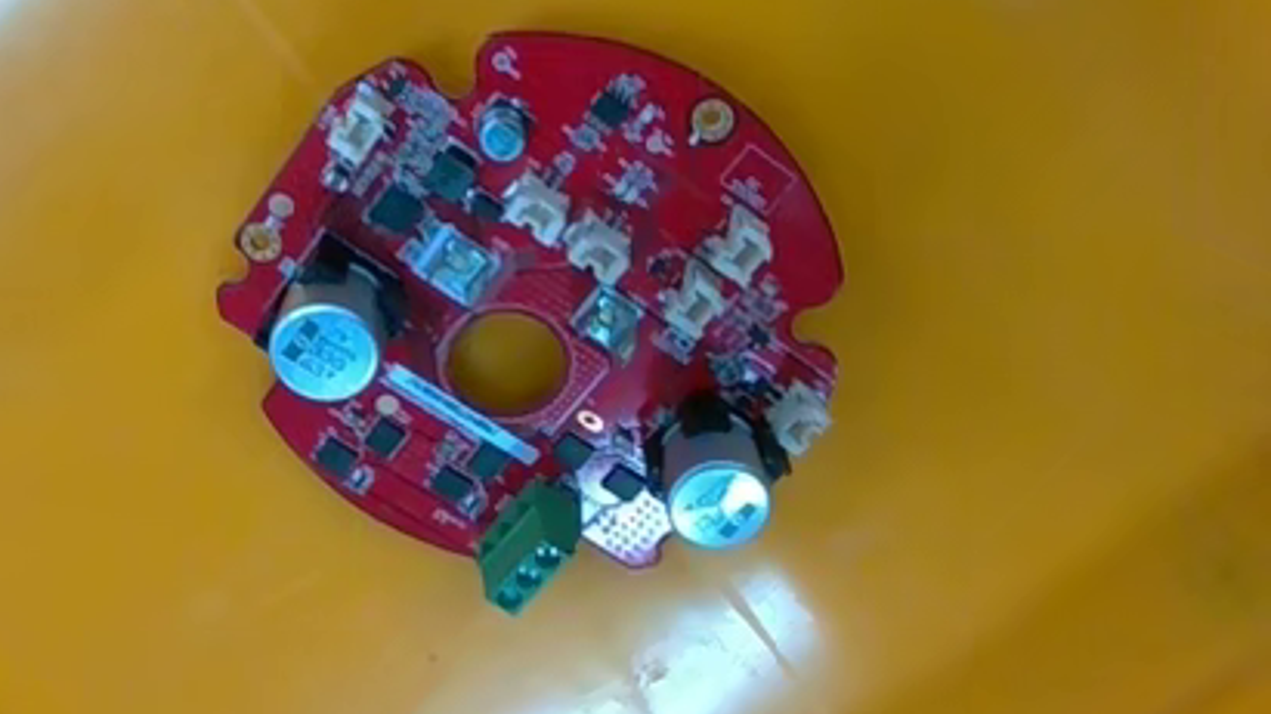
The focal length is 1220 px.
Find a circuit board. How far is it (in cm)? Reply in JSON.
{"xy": [660, 239], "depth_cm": 18.1}
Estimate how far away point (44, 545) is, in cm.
20.3
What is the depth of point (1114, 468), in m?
0.212
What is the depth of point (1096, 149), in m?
0.195
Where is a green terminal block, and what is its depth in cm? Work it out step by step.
Location: (542, 527)
Edge pixels: (487, 594), (568, 493)
Apparent size = sqrt((568 - 487)**2 + (594 - 493)**2) = 129 px
Actual size ~ 2.1 cm
Distance = focal length * actual size / apparent size = 1220 * 2.1 / 129 = 19.9 cm
